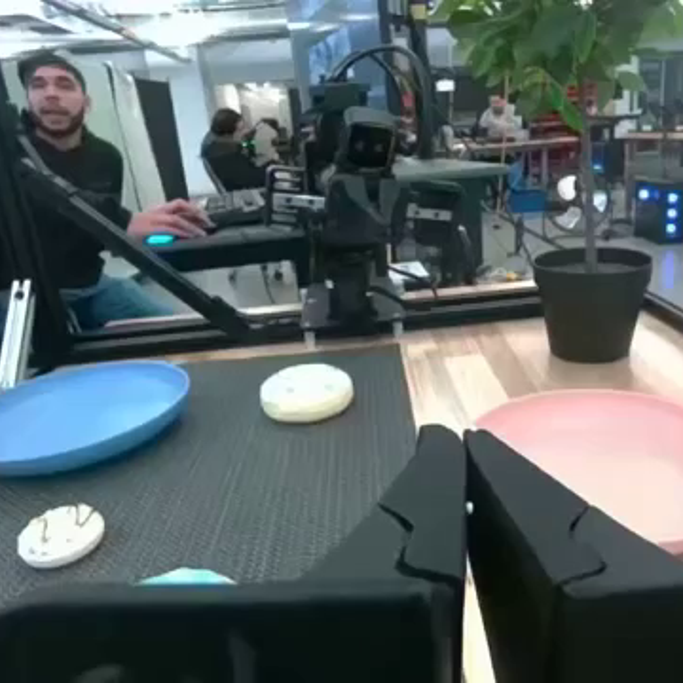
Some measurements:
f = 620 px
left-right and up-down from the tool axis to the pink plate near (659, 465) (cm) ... right 16.8 and down 17.2
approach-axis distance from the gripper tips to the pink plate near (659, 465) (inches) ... 10.9
